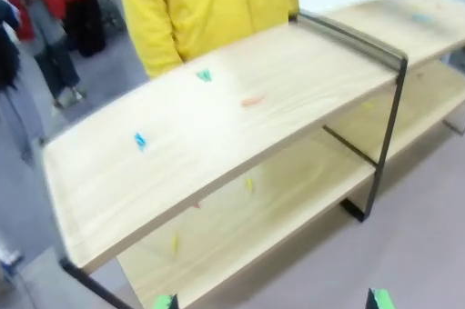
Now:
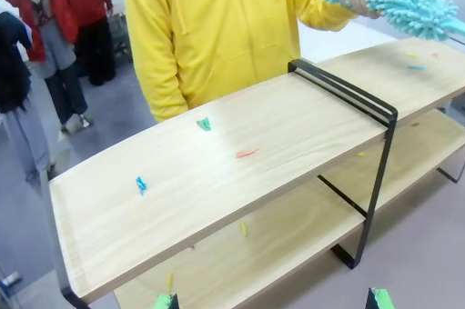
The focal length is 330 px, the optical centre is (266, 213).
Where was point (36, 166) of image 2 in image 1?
[31, 143]
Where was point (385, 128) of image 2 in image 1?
[396, 73]
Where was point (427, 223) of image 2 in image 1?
[435, 176]
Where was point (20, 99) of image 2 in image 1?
[10, 78]
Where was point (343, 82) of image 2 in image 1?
[349, 28]
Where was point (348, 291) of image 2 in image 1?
[359, 246]
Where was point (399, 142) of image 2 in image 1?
[405, 92]
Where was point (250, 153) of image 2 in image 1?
[255, 101]
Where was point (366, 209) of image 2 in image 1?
[376, 159]
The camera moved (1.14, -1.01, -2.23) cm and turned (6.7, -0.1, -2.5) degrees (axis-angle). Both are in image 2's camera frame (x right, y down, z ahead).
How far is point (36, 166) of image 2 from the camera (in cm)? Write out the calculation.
Match in image 1: (31, 143)
Lens distortion: too large to triangulate
Estimated depth ≈ 224.9 cm
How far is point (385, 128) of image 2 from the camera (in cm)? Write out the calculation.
Match in image 1: (396, 73)
Lens distortion: too large to triangulate
Estimated depth ≈ 39.0 cm
